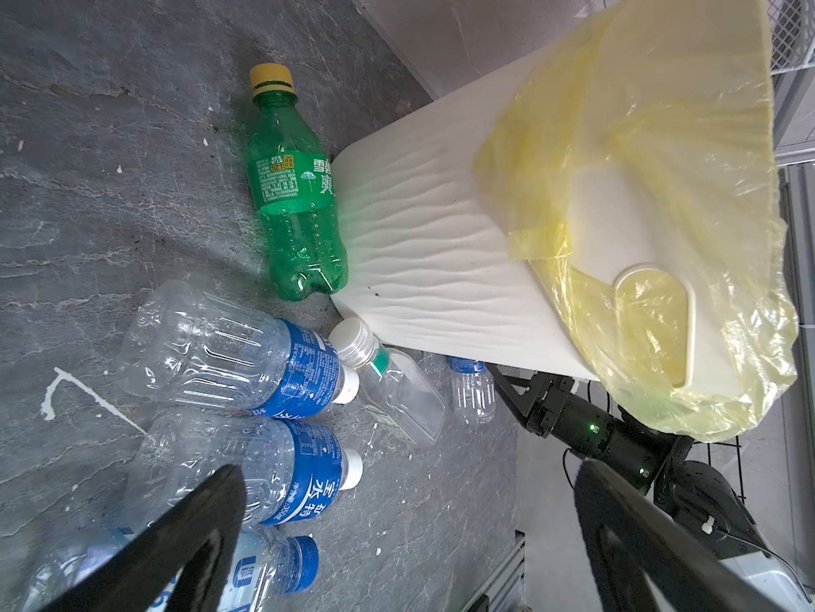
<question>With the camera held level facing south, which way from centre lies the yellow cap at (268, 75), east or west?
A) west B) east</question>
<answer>B</answer>
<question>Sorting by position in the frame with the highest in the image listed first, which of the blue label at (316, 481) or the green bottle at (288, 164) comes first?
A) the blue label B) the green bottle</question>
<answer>B</answer>
